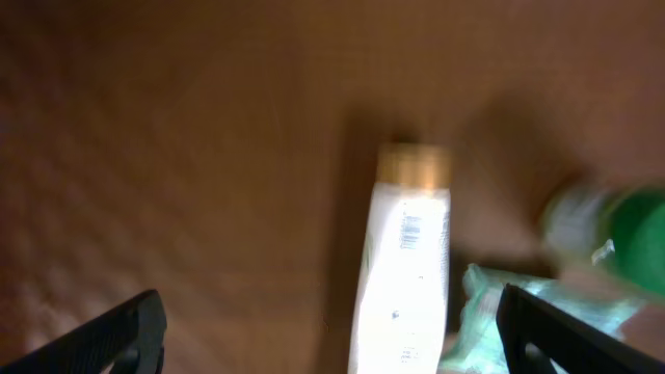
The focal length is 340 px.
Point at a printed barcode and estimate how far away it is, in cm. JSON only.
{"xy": [409, 238], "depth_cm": 20.9}
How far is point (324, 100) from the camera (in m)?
0.24
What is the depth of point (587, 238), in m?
0.21
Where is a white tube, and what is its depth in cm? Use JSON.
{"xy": [402, 284], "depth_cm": 21.2}
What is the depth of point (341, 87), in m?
0.24
